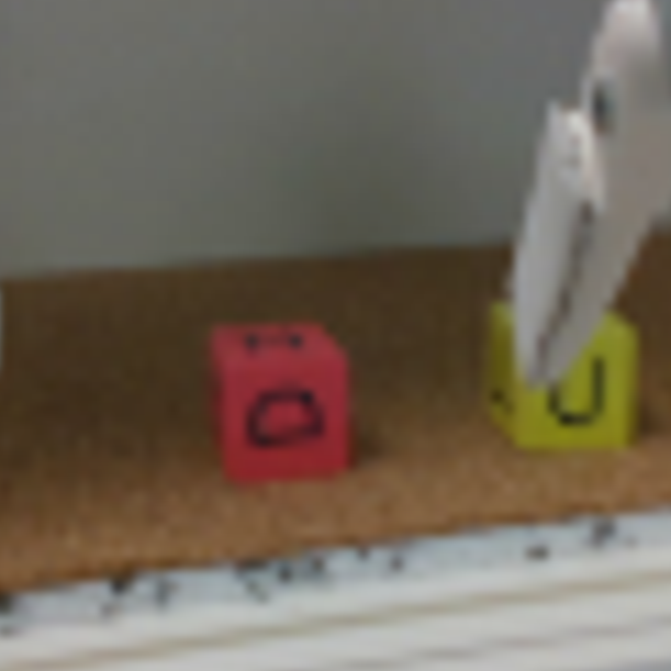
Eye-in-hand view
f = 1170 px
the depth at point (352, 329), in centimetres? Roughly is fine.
48 centimetres.
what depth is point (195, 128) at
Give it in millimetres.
576 millimetres.
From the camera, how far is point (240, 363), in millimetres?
318 millimetres.
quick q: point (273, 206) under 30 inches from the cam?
Yes.
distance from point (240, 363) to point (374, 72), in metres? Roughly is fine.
0.31 metres.
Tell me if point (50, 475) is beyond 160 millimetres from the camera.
Yes.
